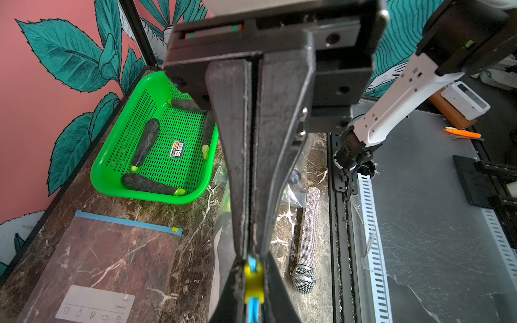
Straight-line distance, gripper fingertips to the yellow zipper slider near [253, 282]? Approximately 0.7 in
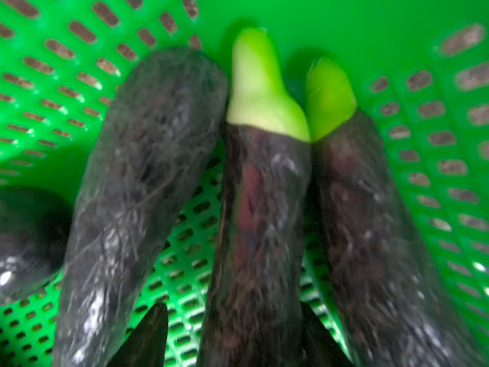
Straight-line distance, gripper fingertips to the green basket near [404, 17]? Approximately 4.3 in
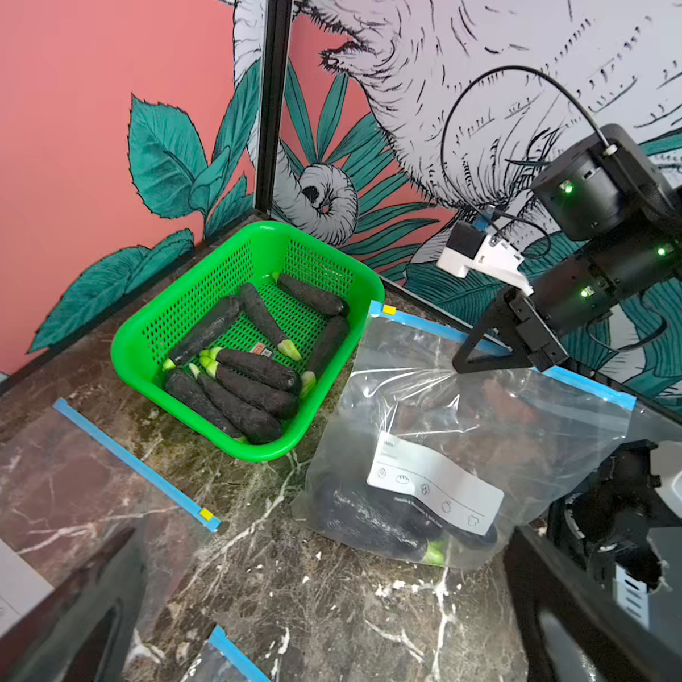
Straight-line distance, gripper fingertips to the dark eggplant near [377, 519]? Approximately 15.5 in
